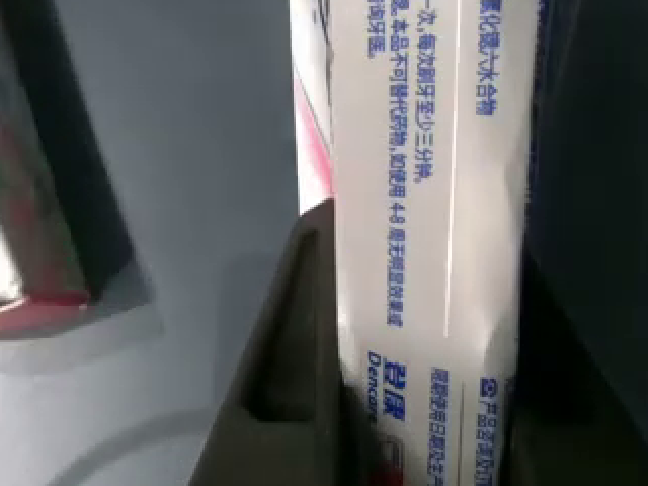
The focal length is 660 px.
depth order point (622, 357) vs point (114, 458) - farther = point (622, 357)
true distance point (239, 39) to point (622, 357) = 16.6 cm
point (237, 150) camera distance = 20.0 cm
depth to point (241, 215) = 19.8 cm
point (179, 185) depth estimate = 19.5 cm
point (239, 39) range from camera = 20.5 cm
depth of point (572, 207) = 22.9 cm
